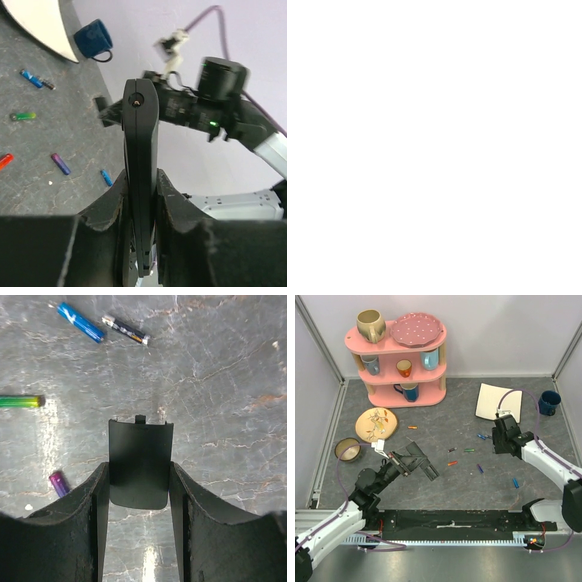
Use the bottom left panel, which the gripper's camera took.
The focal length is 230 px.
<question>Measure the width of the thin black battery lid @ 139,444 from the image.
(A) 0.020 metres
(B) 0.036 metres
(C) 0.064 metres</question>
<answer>(B)</answer>
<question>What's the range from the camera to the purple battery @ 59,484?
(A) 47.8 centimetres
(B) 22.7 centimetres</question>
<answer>(B)</answer>
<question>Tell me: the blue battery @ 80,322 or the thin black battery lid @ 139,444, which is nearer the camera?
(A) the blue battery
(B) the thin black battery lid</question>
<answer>(B)</answer>
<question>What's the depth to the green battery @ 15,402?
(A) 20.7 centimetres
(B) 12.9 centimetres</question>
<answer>(A)</answer>
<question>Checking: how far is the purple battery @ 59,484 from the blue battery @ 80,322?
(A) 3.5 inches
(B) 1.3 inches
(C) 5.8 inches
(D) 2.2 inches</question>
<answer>(C)</answer>
